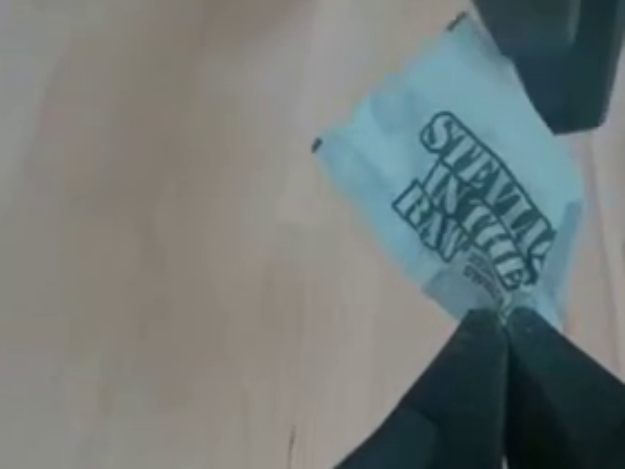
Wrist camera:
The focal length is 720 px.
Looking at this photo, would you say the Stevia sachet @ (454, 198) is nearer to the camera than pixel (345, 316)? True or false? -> true
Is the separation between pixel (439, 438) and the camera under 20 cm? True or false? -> true
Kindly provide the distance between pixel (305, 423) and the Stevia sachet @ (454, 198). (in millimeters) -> 169 mm
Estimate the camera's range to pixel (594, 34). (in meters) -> 0.133 m
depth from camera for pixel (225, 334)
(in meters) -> 0.265 m
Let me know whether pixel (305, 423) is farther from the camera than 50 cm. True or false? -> false
